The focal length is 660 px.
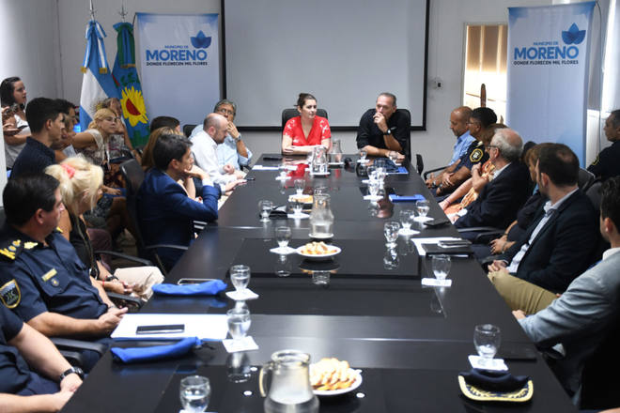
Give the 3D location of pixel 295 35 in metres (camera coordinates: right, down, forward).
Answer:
(-0.17, -2.05, 7.86)

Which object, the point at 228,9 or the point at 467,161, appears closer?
the point at 467,161

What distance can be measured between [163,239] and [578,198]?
214 cm

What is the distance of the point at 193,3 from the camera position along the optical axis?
779cm

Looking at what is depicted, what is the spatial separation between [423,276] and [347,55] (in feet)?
19.0

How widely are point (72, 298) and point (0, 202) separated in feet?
4.71

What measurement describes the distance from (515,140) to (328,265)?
199 cm

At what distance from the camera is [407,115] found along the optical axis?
6.33m

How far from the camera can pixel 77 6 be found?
777 centimetres

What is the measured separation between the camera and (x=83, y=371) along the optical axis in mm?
2215

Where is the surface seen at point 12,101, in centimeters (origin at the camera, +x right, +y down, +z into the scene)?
(-260, -92, 573)

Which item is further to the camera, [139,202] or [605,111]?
[605,111]

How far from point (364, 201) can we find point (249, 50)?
439cm

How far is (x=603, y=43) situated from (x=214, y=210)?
17.1ft

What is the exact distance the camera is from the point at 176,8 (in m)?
7.81

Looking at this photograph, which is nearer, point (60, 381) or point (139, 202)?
point (60, 381)

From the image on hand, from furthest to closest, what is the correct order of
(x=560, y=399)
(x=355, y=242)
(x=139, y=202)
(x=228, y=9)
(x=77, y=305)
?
(x=228, y=9), (x=139, y=202), (x=355, y=242), (x=77, y=305), (x=560, y=399)

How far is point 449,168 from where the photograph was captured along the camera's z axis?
5.93 meters

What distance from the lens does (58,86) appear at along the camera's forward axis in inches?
311

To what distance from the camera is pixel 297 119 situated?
6.35 meters

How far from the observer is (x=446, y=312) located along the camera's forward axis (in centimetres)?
213

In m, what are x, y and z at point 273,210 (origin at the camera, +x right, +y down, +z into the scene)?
(-0.20, 0.02, 3.55)

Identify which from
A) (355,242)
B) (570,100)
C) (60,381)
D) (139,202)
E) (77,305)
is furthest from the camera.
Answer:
(570,100)
